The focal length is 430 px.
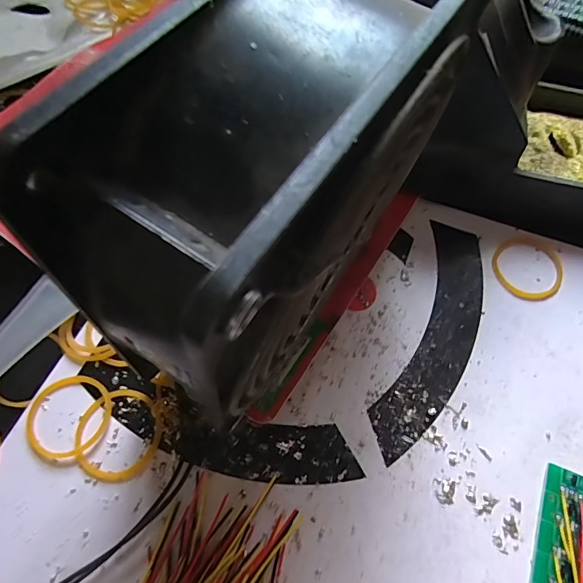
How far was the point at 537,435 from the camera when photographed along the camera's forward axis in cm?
16.4

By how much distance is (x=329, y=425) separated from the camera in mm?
162

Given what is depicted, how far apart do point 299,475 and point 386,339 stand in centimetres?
6.4

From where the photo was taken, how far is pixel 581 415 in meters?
0.167

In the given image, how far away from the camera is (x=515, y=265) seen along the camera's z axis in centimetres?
19.5

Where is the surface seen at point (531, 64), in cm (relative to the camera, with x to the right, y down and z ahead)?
(9.4, -8.9, 16.7)

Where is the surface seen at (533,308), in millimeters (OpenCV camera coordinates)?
(106, 7, 187)

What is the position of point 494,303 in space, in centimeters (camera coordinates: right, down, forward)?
(8.9, 0.5, 18.8)

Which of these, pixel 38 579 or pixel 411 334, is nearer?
pixel 38 579

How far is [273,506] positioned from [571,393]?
12.5 cm

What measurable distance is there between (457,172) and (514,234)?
1.63 inches

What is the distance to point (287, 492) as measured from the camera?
0.151 metres

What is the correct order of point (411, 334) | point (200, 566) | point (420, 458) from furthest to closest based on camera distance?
1. point (411, 334)
2. point (420, 458)
3. point (200, 566)

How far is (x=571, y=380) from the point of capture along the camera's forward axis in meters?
0.173

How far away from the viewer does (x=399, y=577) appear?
13.9 cm

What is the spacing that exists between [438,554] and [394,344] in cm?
7.5

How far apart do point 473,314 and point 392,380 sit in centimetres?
4.8

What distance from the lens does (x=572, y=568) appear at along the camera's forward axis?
0.142 m

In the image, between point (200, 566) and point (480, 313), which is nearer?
point (200, 566)

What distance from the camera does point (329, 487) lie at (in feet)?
0.500

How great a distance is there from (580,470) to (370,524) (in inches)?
3.22

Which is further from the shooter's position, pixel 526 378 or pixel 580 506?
pixel 526 378

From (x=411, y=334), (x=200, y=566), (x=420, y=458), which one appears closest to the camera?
(x=200, y=566)
